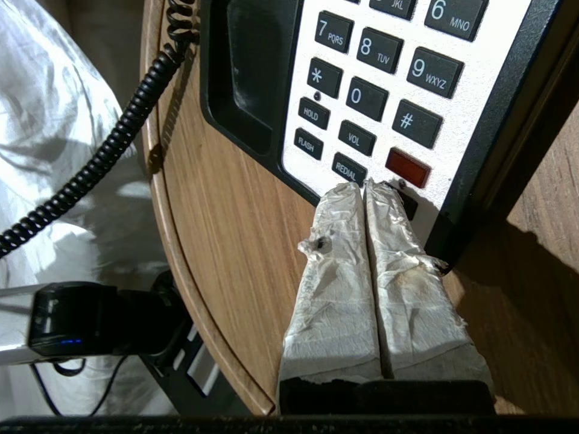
please estimate depth for the spot at pixel <247, 122>
(A) 0.323 m
(B) 0.198 m
(C) 0.122 m
(B)
What is the depth value of the spot at pixel <398, 304>?
(A) 0.369 m
(B) 0.169 m
(C) 0.077 m
(D) 0.808 m
(C)
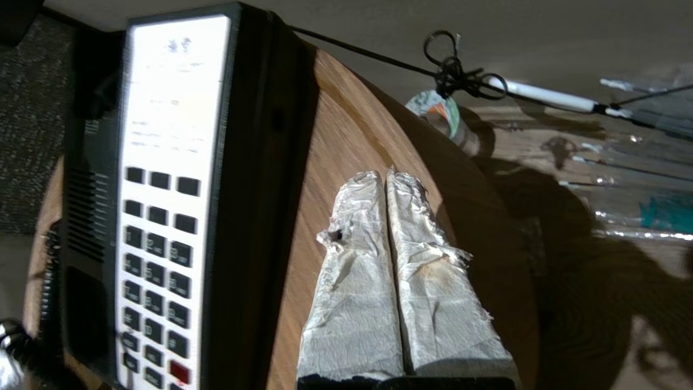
please estimate depth for the spot at pixel <620, 154>
(A) 1.182 m
(B) 0.261 m
(C) 0.556 m
(C)
What is the depth value of the spot at pixel <447, 332>?
(A) 0.034 m
(B) 0.155 m
(C) 0.334 m
(D) 0.072 m
(D)
